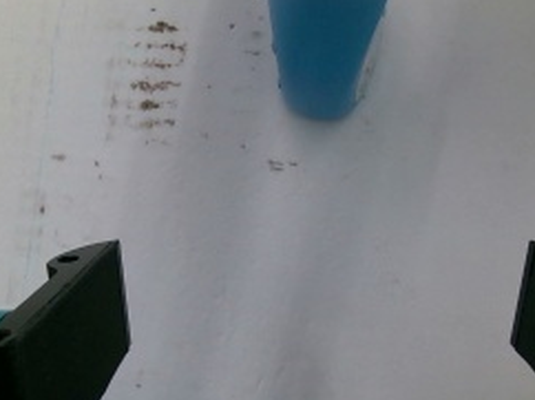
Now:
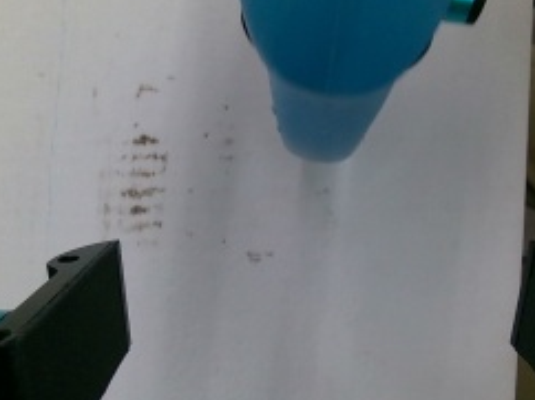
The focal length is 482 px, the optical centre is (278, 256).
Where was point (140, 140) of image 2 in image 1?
[157, 27]
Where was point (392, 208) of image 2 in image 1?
[436, 121]
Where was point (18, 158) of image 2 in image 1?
[20, 39]
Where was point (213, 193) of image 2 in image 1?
[234, 91]
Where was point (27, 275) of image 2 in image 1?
[21, 170]
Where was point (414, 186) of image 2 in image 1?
[463, 98]
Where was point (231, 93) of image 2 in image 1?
out of view
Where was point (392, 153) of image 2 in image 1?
[441, 58]
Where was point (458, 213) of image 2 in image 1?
[512, 131]
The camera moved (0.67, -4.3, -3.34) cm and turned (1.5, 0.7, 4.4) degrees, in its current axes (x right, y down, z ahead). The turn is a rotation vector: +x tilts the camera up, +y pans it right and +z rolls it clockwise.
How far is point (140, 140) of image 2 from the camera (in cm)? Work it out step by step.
Same point in image 1: (157, 27)
Lens distortion: small
With the camera's turn undone = (157, 27) rotated by (-1.5, -0.7, -4.4) degrees = (136, 52)
Shift in y = 52 - 140 = -88 px
Pixels from centre = 52 - 256 = -204 px
Depth = (focal length * move down - pixels from centre * move ahead) / shift = (482 * (-4.3) - (-204) * (-3.34)) / (-88) = (-2072.6 - 681.36) / (-88) = -2753.96 / (-88) = 31.3 cm
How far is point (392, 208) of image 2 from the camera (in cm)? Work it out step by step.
Same point in image 1: (436, 121)
Lens distortion: small
With the camera's turn undone = (436, 121) rotated by (-1.5, -0.7, -4.4) degrees = (418, 124)
Shift in y = 124 - 208 = -84 px
Pixels from centre = 124 - 256 = -132 px
Depth = (focal length * move down - pixels from centre * move ahead) / shift = (482 * (-4.3) - (-132) * (-3.34)) / (-84) = (-2072.6 - 440.88) / (-84) = -2513.48 / (-84) = 29.9 cm
